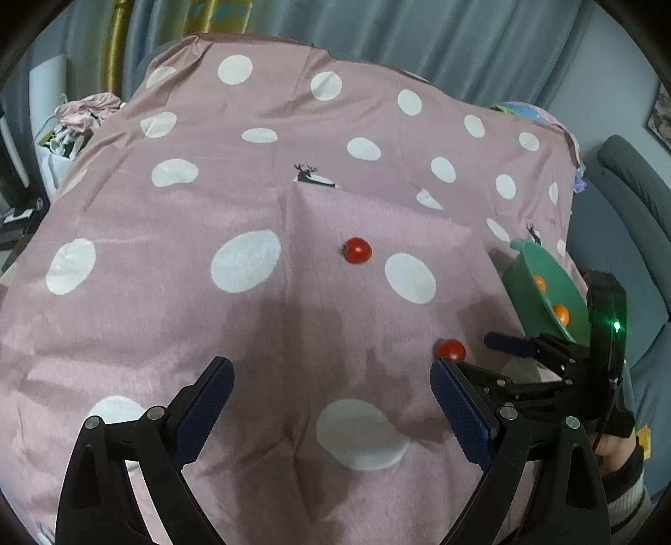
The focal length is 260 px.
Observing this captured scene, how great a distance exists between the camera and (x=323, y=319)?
0.736ft

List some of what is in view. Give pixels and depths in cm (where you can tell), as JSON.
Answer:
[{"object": "grey sofa", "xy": [628, 197]}, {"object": "cloth", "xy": [251, 201], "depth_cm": 27.2}]

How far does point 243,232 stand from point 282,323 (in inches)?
4.60

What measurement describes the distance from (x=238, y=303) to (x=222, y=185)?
183mm

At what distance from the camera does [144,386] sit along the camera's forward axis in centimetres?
13.8

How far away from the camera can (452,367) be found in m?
0.097

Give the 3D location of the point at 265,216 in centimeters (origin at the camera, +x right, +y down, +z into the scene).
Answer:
(-6.9, -7.1, 25.1)

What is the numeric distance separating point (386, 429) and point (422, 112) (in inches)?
24.81

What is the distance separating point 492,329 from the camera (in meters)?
0.259

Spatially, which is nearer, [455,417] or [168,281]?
[455,417]

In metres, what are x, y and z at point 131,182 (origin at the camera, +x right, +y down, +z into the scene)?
(-0.265, -0.137, 0.242)

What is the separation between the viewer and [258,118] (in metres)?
0.418

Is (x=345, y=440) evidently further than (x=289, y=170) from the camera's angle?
No

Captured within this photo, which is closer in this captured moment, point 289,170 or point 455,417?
point 455,417

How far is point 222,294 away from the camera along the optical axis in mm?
200

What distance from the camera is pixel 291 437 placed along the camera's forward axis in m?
0.136

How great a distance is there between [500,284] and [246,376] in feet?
1.031

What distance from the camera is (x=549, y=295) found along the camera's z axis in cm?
34.7
